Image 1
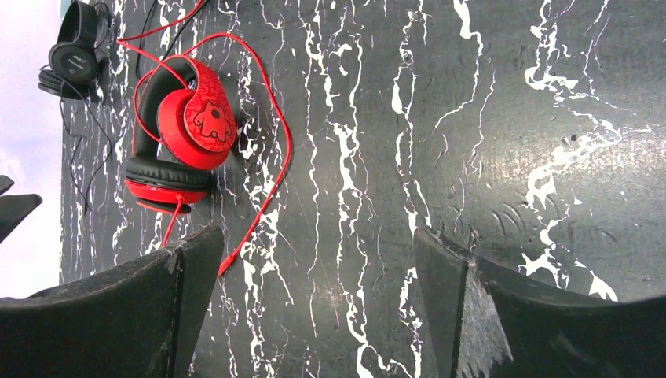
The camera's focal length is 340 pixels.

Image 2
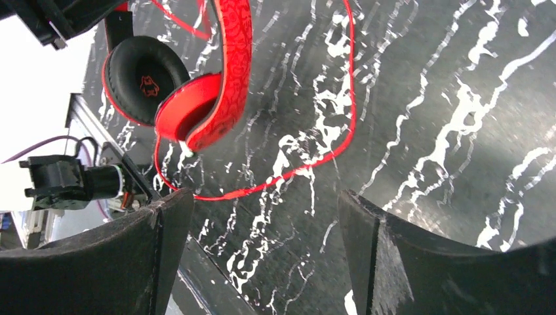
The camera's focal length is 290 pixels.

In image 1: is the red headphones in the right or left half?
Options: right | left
left
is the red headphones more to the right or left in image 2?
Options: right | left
left
